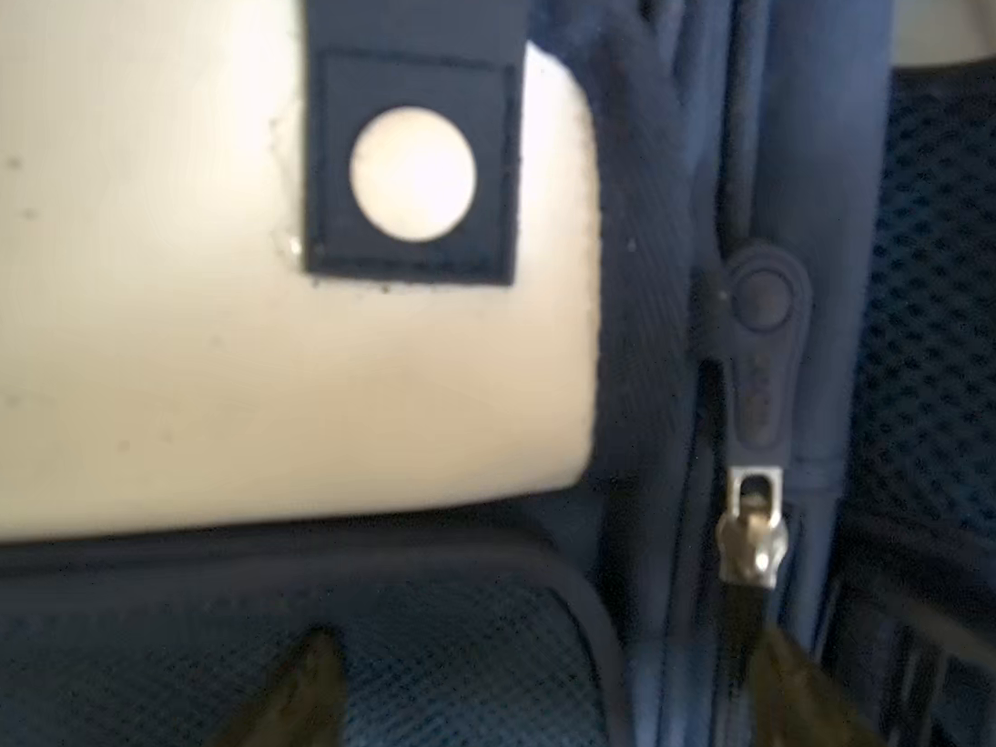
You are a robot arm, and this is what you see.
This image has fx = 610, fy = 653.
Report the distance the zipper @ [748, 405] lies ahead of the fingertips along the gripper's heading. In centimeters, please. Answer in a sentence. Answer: Along where the gripper points, the separation between its tips and the zipper @ [748, 405] is 2.3 centimeters.
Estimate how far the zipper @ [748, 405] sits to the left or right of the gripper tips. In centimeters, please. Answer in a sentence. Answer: Relative to the jaws, the side-to-side position of the zipper @ [748, 405] is 3.4 centimeters right.
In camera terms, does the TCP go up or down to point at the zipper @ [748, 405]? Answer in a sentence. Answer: To be aimed dead at the zipper @ [748, 405], I should move in my camera view up.
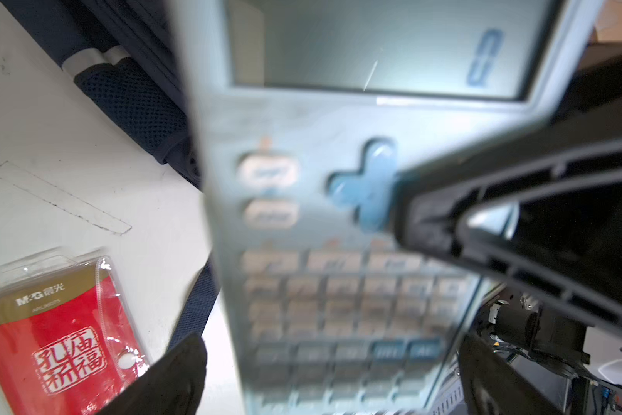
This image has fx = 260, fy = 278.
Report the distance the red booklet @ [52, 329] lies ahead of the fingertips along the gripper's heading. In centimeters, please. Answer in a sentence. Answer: Along where the gripper points, the separation between its tips and the red booklet @ [52, 329] is 7.1 centimeters.
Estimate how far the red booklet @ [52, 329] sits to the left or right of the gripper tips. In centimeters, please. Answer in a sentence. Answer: Relative to the jaws, the side-to-side position of the red booklet @ [52, 329] is 21.3 centimeters left.
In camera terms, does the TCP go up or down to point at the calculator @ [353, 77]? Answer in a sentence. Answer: To be aimed dead at the calculator @ [353, 77], I should move in my camera view up.
